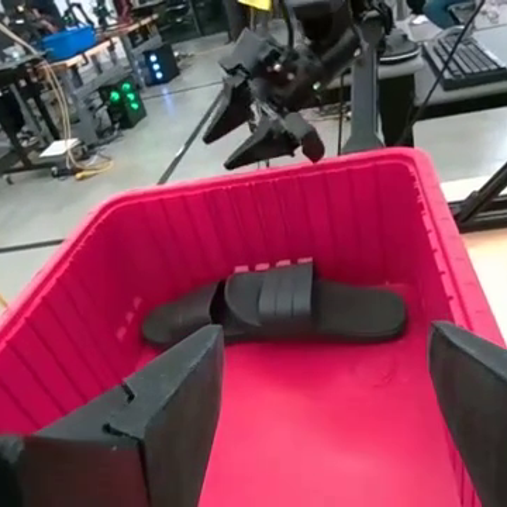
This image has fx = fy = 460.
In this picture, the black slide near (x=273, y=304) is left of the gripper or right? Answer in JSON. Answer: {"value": "left"}
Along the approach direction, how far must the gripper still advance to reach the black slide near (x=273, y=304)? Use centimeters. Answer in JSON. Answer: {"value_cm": 40.7}
